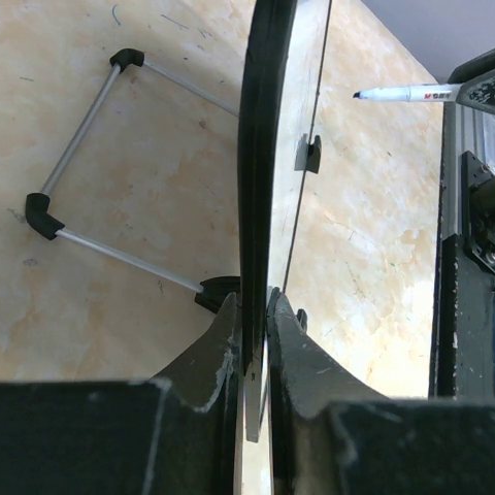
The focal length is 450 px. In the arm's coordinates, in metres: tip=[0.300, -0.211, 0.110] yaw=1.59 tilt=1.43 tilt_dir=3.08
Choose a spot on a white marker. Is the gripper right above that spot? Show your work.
White marker: pixel (426, 92)
Going straight down, the gripper lands at: (150, 376)
Error right in the image ≈ 0.105 m
Error up in the image ≈ 0.152 m
Image right, in the arm's axes = (cos(yaw), sin(yaw)) = (cos(1.59), sin(1.59)) = (-0.019, 1.000)
Image up, in the arm's axes = (-sin(yaw), cos(yaw)) = (-1.000, -0.019)
Move = error right × image right + error up × image up = 0.105 × (-0.019, 1.000) + 0.152 × (-1.000, -0.019) = (-0.154, 0.102) m
New position = tip + move = (0.300, -0.211) + (-0.154, 0.102) = (0.146, -0.109) m
Length of the move = √((-0.154)² + 0.102²) = 0.185 m
Lined up (within 0.02 m)? 0.185 ≥ 0.02, so no
